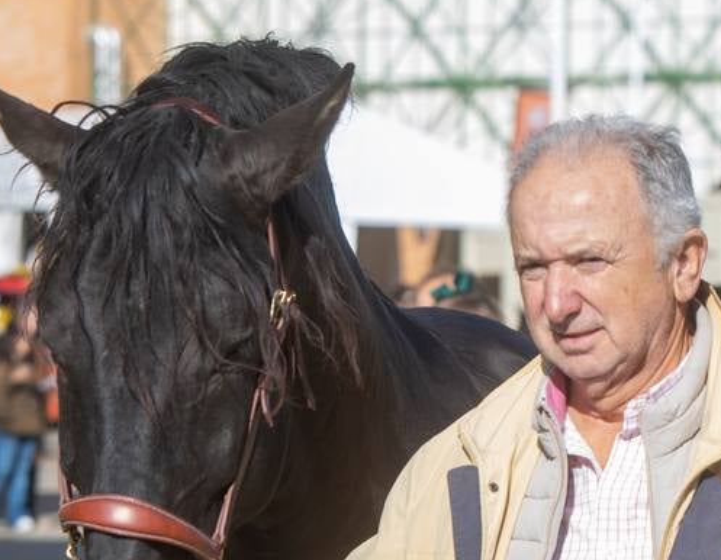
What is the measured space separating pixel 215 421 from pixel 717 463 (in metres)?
0.77

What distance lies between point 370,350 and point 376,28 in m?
46.9

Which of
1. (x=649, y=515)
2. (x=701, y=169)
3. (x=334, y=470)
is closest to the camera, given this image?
(x=649, y=515)

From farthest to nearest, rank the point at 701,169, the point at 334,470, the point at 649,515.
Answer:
1. the point at 701,169
2. the point at 334,470
3. the point at 649,515

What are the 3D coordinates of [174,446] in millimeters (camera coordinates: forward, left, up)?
(3368, 266, -238)

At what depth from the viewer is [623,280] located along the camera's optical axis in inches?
126

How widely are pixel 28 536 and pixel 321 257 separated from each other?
1854cm

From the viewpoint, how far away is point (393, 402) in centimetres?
427

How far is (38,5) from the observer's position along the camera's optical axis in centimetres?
5233

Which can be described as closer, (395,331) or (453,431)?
(453,431)

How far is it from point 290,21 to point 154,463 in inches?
1917

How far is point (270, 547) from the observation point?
404cm

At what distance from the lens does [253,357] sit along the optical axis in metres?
3.52

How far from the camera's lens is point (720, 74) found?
4826 centimetres

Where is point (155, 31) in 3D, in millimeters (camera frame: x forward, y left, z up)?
(52434, 4523, 5495)

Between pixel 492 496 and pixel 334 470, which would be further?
pixel 334 470

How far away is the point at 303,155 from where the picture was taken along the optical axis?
364 centimetres

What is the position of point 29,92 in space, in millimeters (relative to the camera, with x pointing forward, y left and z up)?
(51889, 7242, 4104)

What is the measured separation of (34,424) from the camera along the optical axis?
21608 millimetres

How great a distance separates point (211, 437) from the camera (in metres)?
3.43

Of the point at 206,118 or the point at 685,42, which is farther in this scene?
the point at 685,42

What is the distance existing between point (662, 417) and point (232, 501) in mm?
681

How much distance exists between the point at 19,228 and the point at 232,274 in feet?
127
